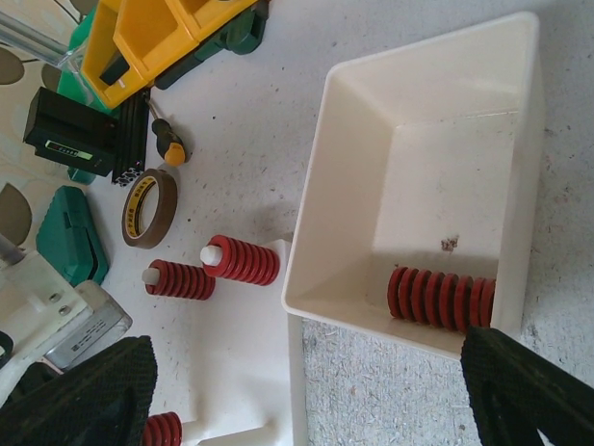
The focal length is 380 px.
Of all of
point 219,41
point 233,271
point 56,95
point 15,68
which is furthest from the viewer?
point 15,68

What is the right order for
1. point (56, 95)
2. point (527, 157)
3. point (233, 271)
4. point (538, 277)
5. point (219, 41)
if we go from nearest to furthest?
point (527, 157) < point (538, 277) < point (233, 271) < point (219, 41) < point (56, 95)

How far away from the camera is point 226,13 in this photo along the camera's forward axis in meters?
0.40

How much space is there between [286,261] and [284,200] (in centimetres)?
6.0

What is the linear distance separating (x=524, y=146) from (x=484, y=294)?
7.1 cm

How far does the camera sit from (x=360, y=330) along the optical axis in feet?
0.55

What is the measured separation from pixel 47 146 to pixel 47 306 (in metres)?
0.43

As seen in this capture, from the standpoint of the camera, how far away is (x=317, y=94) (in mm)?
327

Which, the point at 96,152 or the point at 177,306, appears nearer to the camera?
the point at 177,306

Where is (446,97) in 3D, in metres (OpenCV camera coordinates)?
(0.087, -0.073, 0.217)

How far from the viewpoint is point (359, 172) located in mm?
240

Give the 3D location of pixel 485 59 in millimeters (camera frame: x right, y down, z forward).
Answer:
(91, -79, 179)

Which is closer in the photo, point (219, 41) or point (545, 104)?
point (545, 104)

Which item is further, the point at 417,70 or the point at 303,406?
the point at 303,406

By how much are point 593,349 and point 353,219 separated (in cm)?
13.5

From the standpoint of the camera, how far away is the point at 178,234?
42.2 cm

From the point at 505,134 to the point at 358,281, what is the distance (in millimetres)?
123

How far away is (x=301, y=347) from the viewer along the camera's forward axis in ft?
0.90

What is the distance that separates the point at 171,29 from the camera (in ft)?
1.74

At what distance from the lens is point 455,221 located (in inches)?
8.64

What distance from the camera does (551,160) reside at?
0.644 ft

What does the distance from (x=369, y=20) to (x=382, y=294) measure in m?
0.22

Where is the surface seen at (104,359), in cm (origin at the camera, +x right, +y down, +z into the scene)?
(-4.0, 2.8, 7.6)
